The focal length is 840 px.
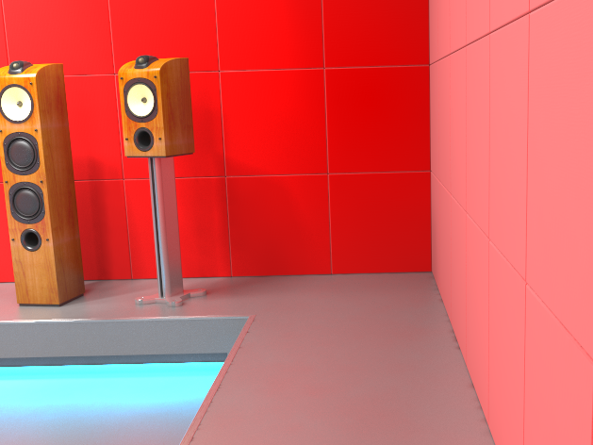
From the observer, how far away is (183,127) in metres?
3.67

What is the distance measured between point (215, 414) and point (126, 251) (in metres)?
2.02

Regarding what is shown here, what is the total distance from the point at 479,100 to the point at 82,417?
1.84 meters

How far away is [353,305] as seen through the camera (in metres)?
3.50

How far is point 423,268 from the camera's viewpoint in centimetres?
411

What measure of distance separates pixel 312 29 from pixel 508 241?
2443mm

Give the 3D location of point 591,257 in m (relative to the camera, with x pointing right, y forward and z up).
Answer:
(0.39, 1.09, -0.05)

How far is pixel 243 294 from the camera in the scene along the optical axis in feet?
12.5

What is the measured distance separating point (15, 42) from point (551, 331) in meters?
3.43

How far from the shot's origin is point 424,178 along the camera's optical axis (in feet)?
13.3

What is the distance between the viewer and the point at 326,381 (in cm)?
257

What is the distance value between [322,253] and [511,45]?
2.52 meters

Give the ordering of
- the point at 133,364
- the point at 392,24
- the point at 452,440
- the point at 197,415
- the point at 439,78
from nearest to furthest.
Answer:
the point at 452,440 → the point at 197,415 → the point at 439,78 → the point at 133,364 → the point at 392,24

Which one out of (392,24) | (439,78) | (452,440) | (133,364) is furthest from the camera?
(392,24)

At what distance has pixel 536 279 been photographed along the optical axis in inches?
57.8

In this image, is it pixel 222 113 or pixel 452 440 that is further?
pixel 222 113

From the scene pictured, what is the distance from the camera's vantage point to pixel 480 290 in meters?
2.26

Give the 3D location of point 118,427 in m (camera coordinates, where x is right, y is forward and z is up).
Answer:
(-0.62, 2.95, -0.72)

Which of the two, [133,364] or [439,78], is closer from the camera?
[439,78]

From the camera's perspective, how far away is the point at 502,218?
1856 millimetres

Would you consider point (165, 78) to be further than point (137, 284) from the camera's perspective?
No

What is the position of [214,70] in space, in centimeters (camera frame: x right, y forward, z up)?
(-39, 406, 72)

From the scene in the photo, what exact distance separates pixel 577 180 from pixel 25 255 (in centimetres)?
301
